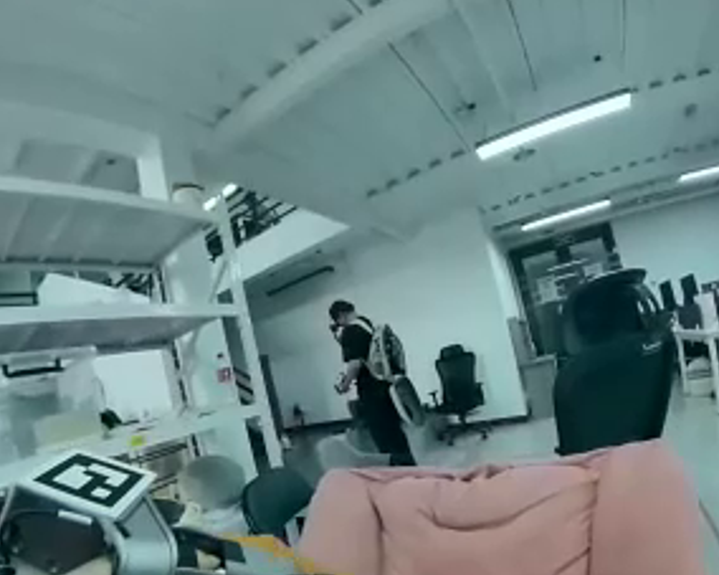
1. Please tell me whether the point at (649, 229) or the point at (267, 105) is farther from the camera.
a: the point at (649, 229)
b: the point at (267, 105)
a: the point at (649, 229)
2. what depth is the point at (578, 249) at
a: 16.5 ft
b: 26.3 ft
a: 16.5 ft
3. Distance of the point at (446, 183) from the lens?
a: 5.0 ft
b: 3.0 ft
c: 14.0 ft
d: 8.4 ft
c: 14.0 ft
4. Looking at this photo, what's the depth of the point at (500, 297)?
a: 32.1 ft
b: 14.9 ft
b: 14.9 ft
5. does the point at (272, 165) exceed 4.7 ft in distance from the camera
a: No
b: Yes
b: Yes
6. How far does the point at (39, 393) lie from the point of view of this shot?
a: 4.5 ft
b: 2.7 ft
b: 2.7 ft
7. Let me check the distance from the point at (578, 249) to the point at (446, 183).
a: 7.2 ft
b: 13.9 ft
a: 7.2 ft
